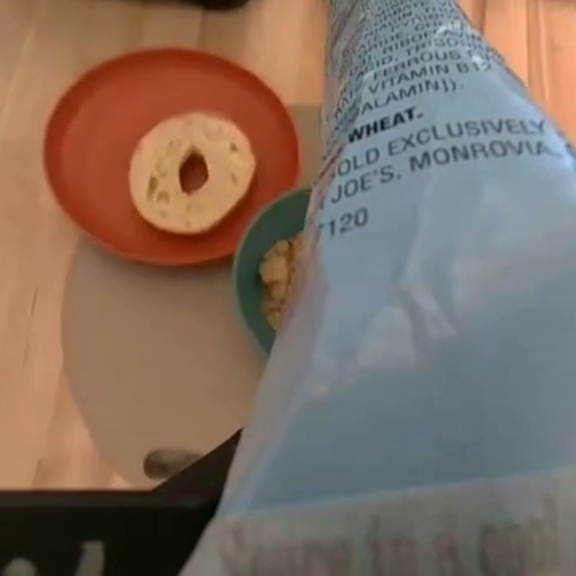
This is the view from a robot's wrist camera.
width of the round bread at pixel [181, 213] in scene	10.6 cm
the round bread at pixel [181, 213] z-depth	40.8 cm
